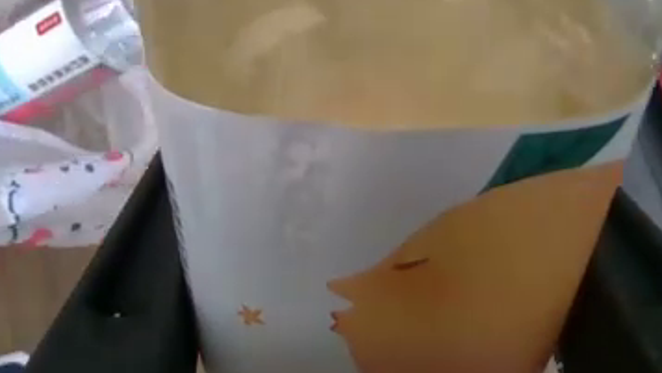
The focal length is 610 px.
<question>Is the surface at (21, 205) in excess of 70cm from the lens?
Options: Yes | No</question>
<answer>No</answer>
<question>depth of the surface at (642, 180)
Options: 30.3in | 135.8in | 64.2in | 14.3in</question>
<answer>64.2in</answer>
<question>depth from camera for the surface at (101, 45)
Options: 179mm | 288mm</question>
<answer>288mm</answer>
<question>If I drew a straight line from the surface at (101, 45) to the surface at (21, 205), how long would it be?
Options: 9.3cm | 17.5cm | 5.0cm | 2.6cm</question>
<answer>9.3cm</answer>
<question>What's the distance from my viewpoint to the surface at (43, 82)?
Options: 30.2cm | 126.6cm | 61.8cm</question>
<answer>30.2cm</answer>
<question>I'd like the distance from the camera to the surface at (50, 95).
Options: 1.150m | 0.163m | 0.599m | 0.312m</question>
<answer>0.312m</answer>
